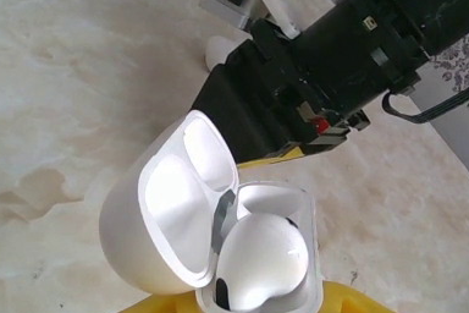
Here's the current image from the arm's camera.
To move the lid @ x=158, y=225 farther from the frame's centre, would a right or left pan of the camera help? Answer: right
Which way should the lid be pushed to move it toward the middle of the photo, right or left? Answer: right
